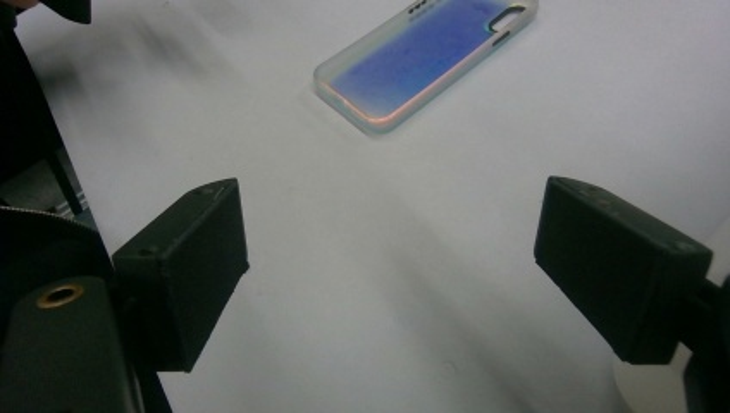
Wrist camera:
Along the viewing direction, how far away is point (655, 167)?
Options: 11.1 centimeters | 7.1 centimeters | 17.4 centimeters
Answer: 17.4 centimeters
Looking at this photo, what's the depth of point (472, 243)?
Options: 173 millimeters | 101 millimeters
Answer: 173 millimeters
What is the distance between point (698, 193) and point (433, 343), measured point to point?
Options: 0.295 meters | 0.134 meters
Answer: 0.134 meters
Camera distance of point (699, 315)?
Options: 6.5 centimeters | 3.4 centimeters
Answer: 6.5 centimeters
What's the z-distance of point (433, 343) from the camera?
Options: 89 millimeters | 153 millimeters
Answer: 153 millimeters
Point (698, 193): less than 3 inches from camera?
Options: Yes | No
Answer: No
